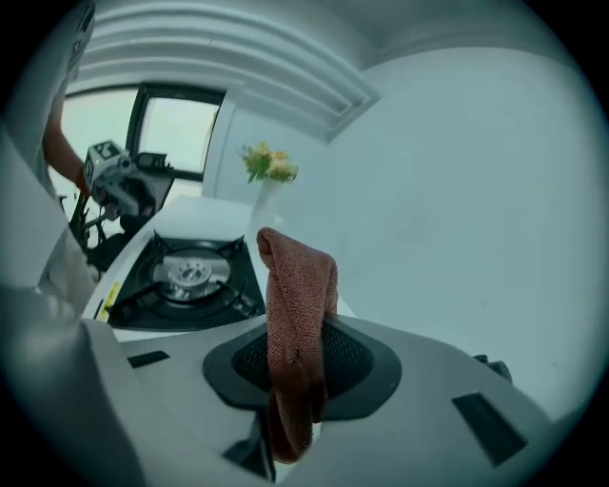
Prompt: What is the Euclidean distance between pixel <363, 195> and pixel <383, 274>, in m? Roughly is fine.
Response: 0.52 m.

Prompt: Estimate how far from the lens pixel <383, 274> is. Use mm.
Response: 714 mm.

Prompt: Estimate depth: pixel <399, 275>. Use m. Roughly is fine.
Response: 0.64 m.

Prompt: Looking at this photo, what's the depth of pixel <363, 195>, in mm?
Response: 888 mm.

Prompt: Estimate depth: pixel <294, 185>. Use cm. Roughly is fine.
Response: 139 cm.

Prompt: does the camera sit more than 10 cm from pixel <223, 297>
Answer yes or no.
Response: Yes.

